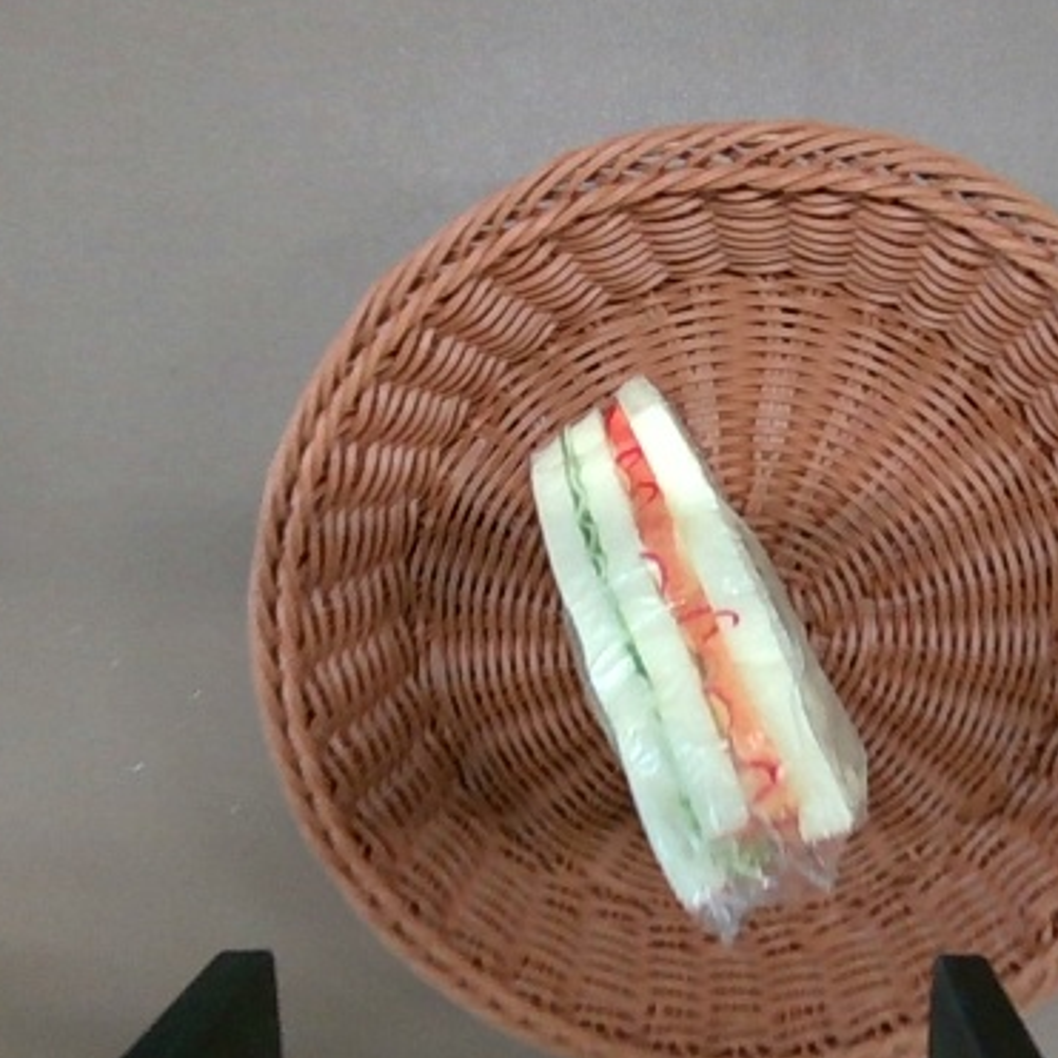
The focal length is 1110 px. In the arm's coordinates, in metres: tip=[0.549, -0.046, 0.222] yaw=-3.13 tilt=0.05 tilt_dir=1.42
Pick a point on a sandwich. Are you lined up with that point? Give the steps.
Sandwich: pixel (688, 654)
Where the gripper would land: (646, 733)
Offset right in the picture ≈ 0.010 m
Offset up in the picture ≈ 0.018 m
Picture right, in the arm's axes = (cos(yaw), sin(yaw)) = (cos(-3.13), sin(-3.13)) = (-1.000, -0.012)
Picture up, in the arm's axes = (-sin(yaw), cos(yaw)) = (0.012, -1.000)
Move = offset right · picture right + offset up · picture up = 0.010 · (-1.000, -0.012) + 0.018 · (0.012, -1.000) = (-0.010, -0.018) m
Target = tip + move = (0.549, -0.046) + (-0.010, -0.018) = (0.539, -0.064) m
Distance to move = √((-0.010)² + (-0.018)²) = 0.021 m
Lined up (within 0.02 m)? 0.021 ≥ 0.02, so no
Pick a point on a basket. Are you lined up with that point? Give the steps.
Basket: pixel (1002, 603)
Where the gripper would land: (646, 733)
Offset right in the picture ≈ 0.111 m
Offset up in the picture ≈ 0.012 m
Picture right, in the arm's axes = (cos(yaw), sin(yaw)) = (cos(-3.13), sin(-3.13)) = (-1.000, -0.012)
Picture up, in the arm's axes = (-sin(yaw), cos(yaw)) = (0.012, -1.000)
Move = offset right · picture right + offset up · picture up = 0.111 · (-1.000, -0.012) + 0.012 · (0.012, -1.000) = (-0.111, -0.013) m
Target = tip + move = (0.549, -0.046) + (-0.111, -0.013) = (0.438, -0.059) m
Distance to move = √((-0.111)² + (-0.013)²) = 0.112 m
Lined up (within 0.02 m)? 0.112 ≥ 0.02, so no
